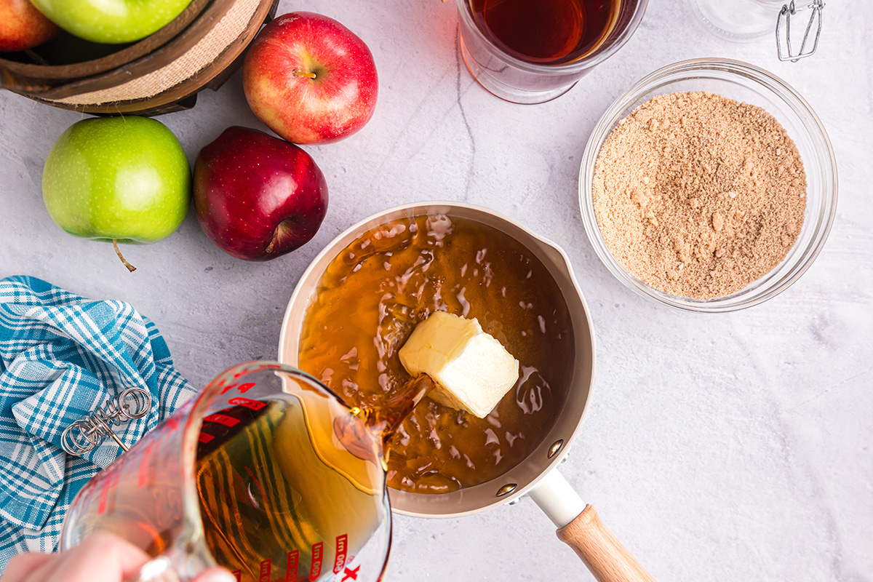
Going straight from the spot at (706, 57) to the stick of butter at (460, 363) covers 0.23 metres.
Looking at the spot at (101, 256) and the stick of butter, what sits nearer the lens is the stick of butter.
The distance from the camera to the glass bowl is 0.47 metres.
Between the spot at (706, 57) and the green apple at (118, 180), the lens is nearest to the green apple at (118, 180).
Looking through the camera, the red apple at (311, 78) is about 0.41 metres away.
